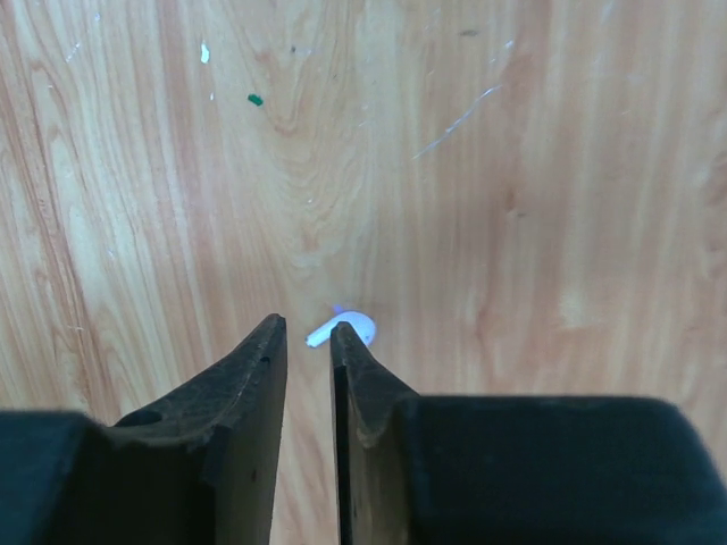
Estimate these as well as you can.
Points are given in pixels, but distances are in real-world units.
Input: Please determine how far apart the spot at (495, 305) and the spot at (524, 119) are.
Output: 8.4 centimeters
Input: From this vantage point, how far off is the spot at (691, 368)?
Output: 26.4 centimeters
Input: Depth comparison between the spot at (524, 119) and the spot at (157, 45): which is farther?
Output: The spot at (524, 119)
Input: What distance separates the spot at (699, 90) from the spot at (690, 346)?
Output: 12.6 centimeters
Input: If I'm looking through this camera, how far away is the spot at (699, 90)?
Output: 21.5 centimeters
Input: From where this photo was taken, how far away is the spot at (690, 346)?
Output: 26.0 centimeters
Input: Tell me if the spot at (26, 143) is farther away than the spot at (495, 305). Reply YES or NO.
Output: NO
